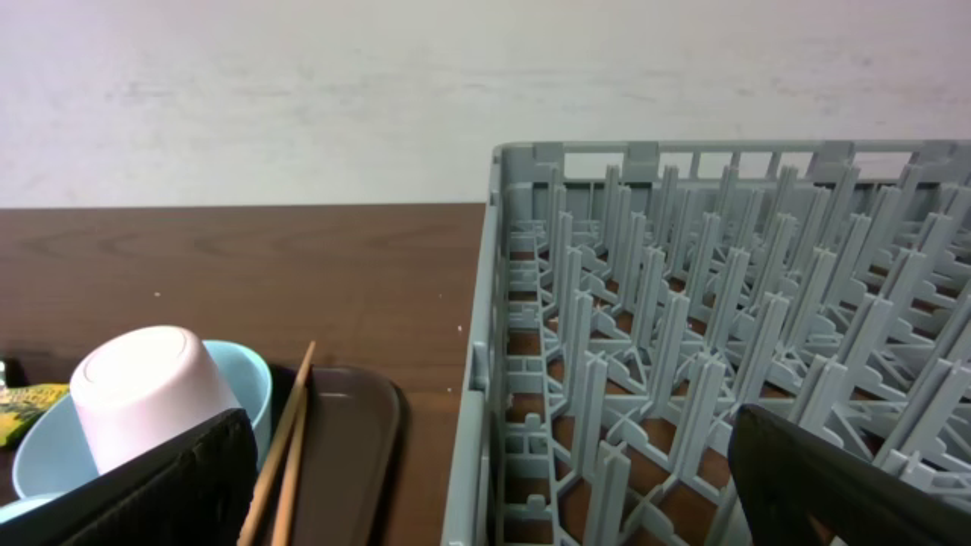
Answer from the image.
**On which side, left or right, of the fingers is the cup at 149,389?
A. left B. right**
A. left

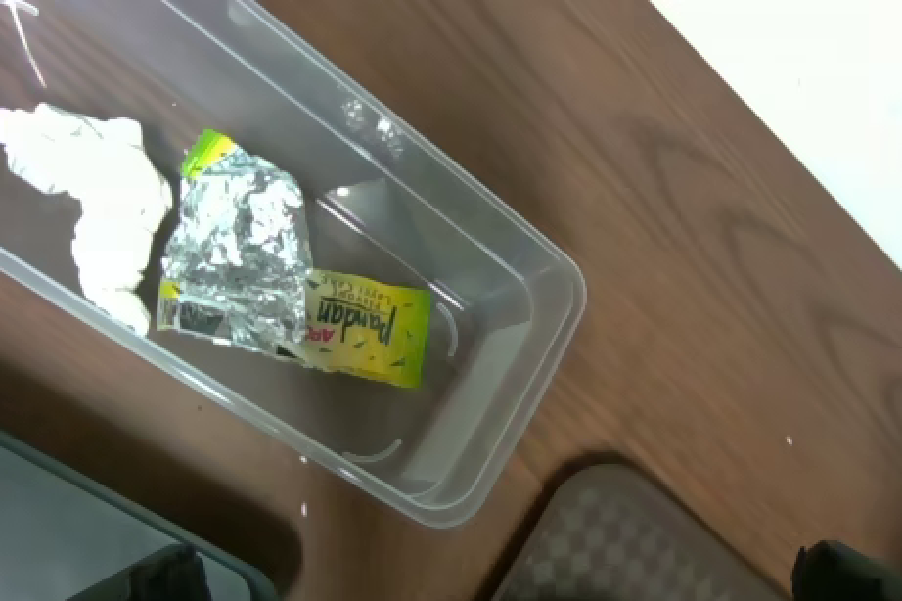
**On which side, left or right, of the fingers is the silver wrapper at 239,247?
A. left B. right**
A. left

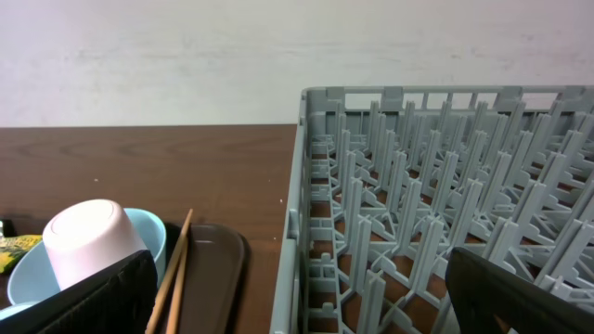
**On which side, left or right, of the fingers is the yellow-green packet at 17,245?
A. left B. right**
A. left

